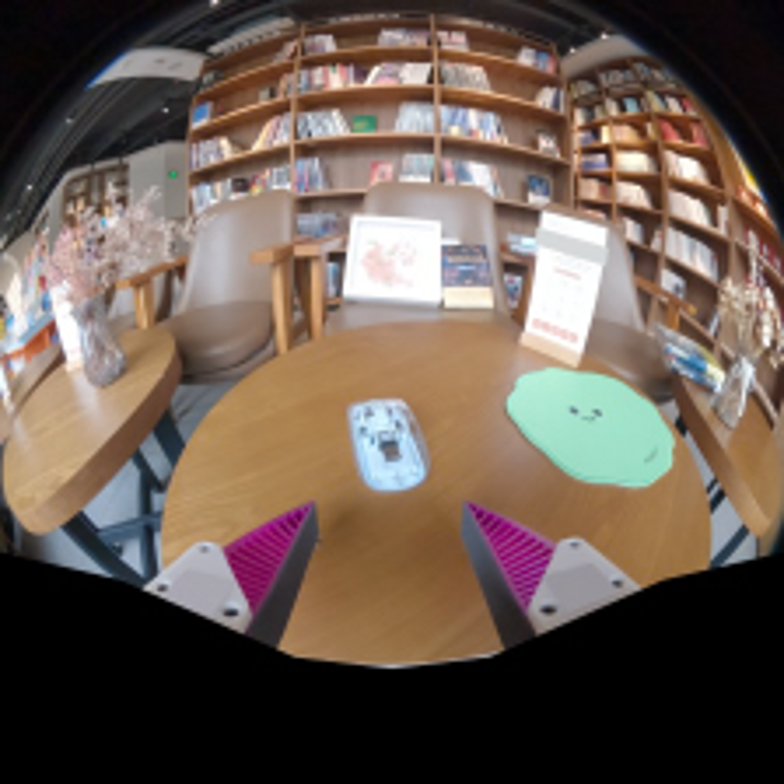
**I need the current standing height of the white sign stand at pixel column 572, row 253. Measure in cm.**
20.9

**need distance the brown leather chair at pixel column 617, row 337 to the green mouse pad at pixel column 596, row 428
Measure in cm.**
74.9

